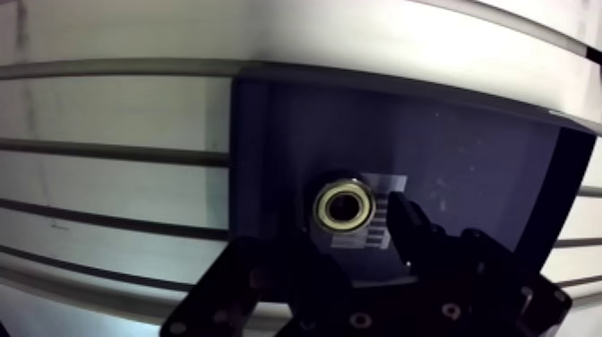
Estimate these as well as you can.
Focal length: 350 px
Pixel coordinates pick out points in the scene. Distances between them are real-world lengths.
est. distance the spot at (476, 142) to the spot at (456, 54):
2 inches
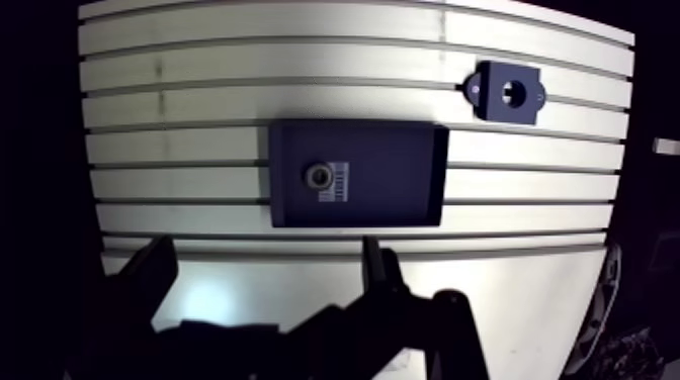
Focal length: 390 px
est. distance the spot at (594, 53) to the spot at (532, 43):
4 inches
